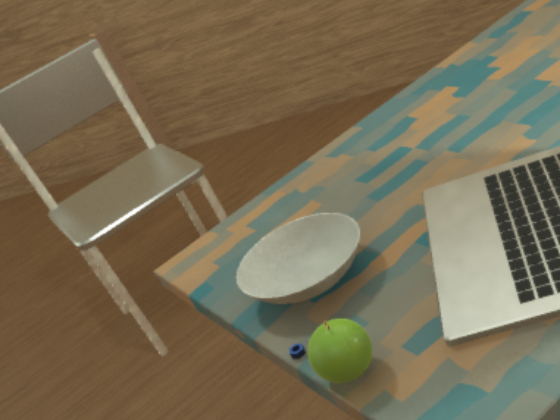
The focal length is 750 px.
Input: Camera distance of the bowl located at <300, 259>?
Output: about 99.3 centimetres
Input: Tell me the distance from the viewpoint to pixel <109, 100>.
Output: about 252.4 centimetres
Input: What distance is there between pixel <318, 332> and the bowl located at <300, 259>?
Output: about 24.7 centimetres
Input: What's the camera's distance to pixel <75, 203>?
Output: about 247.5 centimetres
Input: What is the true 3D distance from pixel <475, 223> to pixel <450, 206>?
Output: about 6.1 centimetres
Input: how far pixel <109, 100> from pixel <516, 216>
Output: about 189.5 centimetres
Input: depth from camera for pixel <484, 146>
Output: about 104.9 centimetres
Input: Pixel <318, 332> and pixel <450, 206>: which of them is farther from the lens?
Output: pixel <450, 206>
